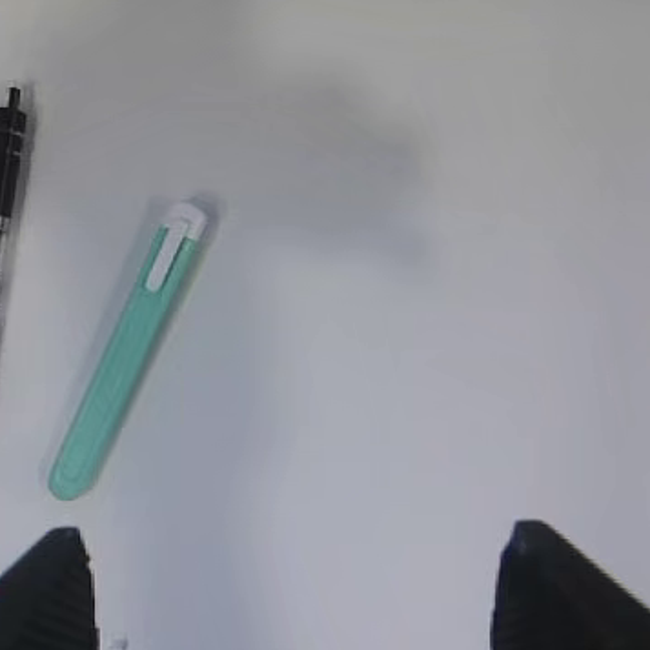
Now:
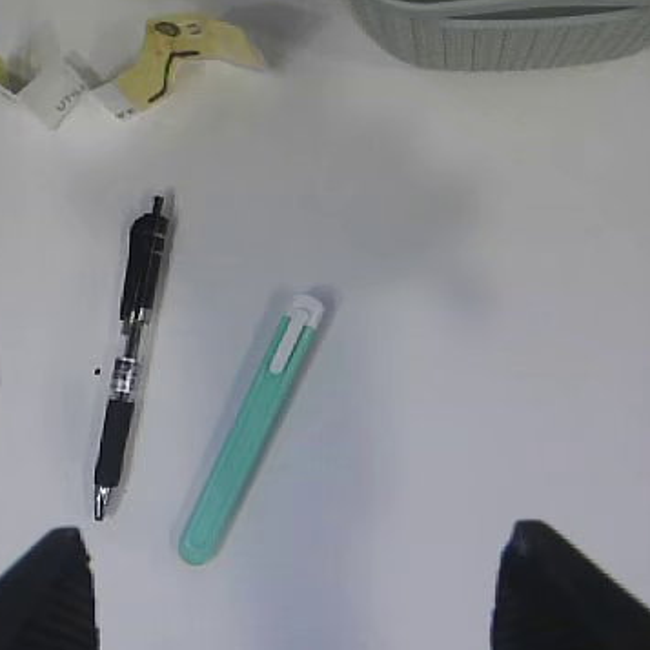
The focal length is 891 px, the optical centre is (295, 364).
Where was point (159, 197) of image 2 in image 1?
[15, 89]
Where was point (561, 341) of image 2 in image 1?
[459, 254]
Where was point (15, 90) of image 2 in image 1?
out of view
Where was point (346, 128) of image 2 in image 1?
[229, 14]
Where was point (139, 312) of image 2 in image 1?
out of view
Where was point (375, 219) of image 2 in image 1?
[262, 118]
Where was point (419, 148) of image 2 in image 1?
[309, 38]
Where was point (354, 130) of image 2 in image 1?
[237, 16]
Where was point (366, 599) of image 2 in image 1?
[253, 531]
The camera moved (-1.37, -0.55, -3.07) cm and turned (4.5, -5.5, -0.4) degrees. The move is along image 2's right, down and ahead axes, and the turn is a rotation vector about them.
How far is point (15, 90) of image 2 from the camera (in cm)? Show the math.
Match in image 1: out of view, so can't triangulate
Depth by eye: about 42.2 cm
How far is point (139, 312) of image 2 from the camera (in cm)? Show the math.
Match in image 1: out of view, so can't triangulate
Depth by eye: about 39.7 cm
